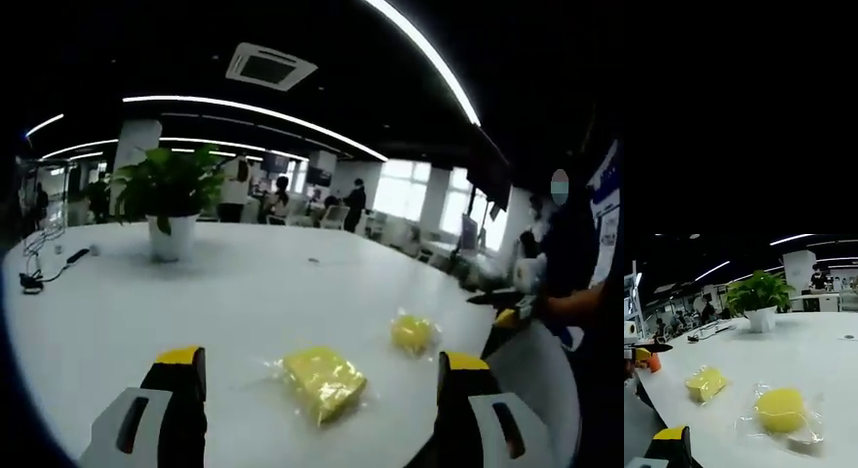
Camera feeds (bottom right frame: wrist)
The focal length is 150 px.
the round yellow block at [779, 410] distance from the flatter rectangular yellow block at [706, 383] = 0.207 metres
deeper object, the round yellow block at [779, 410] vs the flatter rectangular yellow block at [706, 383] = The flatter rectangular yellow block
measured depth of pixel [821, 242] = 3.681 metres
the potted plant at [759, 299] depth estimate = 0.728 metres
pixel [819, 409] distance from lens = 0.230 metres
distance between pixel [768, 428] and the potted plant at [759, 299] = 0.636 metres
depth reading for pixel [758, 330] = 0.820 metres
estimated depth of pixel [731, 439] = 0.230 metres
